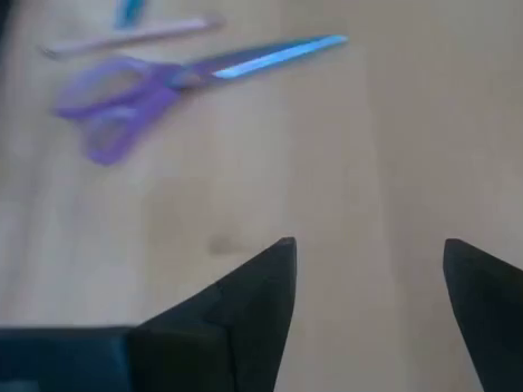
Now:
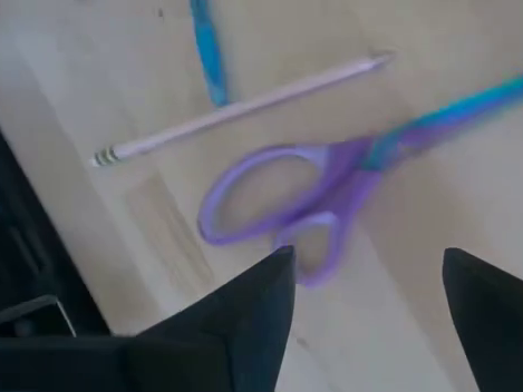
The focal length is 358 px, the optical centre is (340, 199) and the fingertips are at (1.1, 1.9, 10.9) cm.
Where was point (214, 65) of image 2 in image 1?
[132, 7]
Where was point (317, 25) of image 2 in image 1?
out of view
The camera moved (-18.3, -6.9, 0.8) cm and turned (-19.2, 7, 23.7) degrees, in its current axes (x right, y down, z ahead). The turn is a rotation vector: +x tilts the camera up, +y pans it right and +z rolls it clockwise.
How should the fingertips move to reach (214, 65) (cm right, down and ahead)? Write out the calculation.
Match in image 1: (132, 7)
Lens distortion: small
Corrected for the turn = (132, 7) rotated by (19.2, -7, -23.7) degrees = (-110, -56)
Parallax in x = -110 - 214 = -324 px
Pixels from centre = -110 - 340 = -450 px
Depth = (focal length · move right - pixels from centre · move ahead) / parallax = (358 · (-18.3) - (-450) · 0.8) / (-324) = (-6551.4 - (-360)) / (-324) = -6191.4 / (-324) = 19.1 cm
Right of the camera = (x - centre x) · depth / focal length = (214 - 340) · 19.1 / 358 = -6.7 cm
Down from the camera = (y - centre y) · depth / focal length = (65 - 199) · 19.1 / 358 = -7.1 cm
From the fingertips = (right, down, depth) - fingertips = (-6.7, -7.1, 19.1) - (1.1, 1.9, 10.9) = (-7.8, -9.0, 8.2) cm
Between the fingers? no
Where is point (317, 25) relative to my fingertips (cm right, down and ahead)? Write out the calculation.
Match in image 1: out of view, so can't triangulate
Estimated depth ≈ 17.2 cm
Right of the camera = (x - centre x) · depth / focal length = (317 - 340) · 17.2 / 358 = -1.1 cm
Down from the camera = (y - centre y) · depth / focal length = (25 - 199) · 17.2 / 358 = -8.4 cm
From the fingertips = (right, down, depth) - fingertips = (-1.1, -8.4, 17.2) - (1.1, 1.9, 10.9) = (-2.2, -10.3, 6.3) cm
Between the fingers? no
